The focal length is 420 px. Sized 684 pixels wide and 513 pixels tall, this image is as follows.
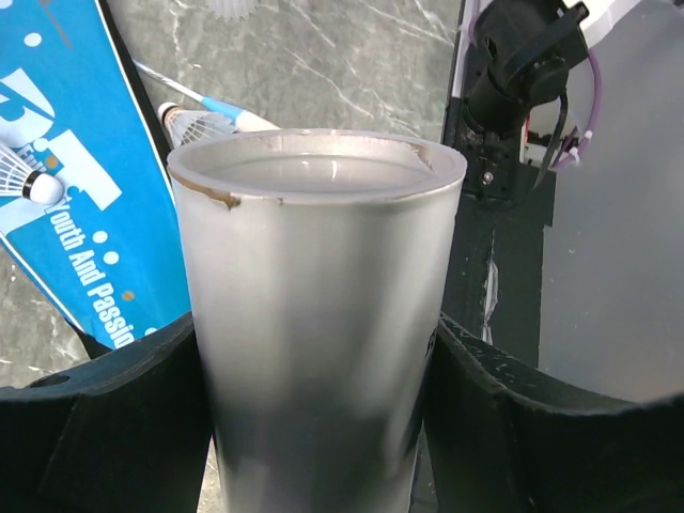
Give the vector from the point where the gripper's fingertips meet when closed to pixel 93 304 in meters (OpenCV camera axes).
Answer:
(-0.198, 0.019, 0.192)

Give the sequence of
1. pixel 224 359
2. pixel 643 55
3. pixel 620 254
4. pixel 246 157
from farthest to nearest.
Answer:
pixel 643 55
pixel 620 254
pixel 246 157
pixel 224 359

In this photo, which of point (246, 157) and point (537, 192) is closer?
point (246, 157)

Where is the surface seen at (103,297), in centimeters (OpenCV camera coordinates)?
(-19.8, 3.2, 34.6)

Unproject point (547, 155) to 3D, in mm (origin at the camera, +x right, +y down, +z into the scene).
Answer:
(220, -110, 441)

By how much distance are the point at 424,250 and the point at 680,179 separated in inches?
20.89

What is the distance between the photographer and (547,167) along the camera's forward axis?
44.4cm

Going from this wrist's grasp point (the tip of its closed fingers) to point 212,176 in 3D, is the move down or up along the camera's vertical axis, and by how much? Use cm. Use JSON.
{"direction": "up", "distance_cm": 3.8}

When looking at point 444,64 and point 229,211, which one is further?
point 444,64

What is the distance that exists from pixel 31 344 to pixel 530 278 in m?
0.455

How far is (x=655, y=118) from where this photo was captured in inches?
19.10

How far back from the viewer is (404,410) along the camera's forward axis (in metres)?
0.098

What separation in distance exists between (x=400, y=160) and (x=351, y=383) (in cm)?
6.2

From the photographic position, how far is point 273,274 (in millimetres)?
74

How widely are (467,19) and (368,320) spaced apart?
21.70 inches

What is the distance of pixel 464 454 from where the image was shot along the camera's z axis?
0.089 metres

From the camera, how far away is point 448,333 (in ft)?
0.360

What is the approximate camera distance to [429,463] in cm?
34.8

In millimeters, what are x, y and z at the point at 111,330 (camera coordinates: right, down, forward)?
(-186, 58, 337)

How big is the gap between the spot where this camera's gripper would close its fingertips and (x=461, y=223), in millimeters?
302

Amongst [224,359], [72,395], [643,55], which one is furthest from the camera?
[643,55]

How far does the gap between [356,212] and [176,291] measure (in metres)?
0.321

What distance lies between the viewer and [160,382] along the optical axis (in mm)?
89

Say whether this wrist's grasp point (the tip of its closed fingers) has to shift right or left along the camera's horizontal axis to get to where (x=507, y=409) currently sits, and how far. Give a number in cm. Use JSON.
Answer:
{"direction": "right", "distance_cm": 3.3}

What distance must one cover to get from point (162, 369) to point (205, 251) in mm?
30

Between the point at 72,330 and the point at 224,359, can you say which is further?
the point at 72,330

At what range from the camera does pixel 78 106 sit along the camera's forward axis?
15.44 inches
